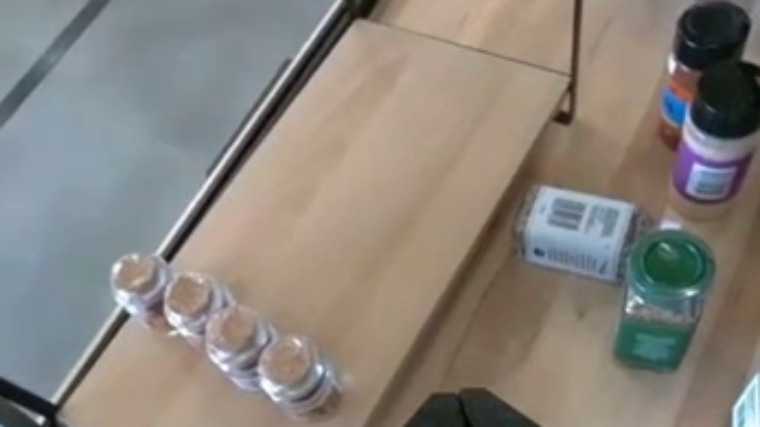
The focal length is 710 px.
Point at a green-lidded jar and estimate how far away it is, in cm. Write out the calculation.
Position in the image: (671, 274)
Edge pixels: (627, 293), (702, 307)
Span in the image = sqrt((702 - 627)^2 + (307 - 293)^2) = 76 px
True span ≈ 4.0 cm
Depth = focal length * true span / span in the image = 710 * 4.0 / 76 = 37.4 cm
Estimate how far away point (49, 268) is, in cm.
175.8
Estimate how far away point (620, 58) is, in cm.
59.7
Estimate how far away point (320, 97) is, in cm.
57.7
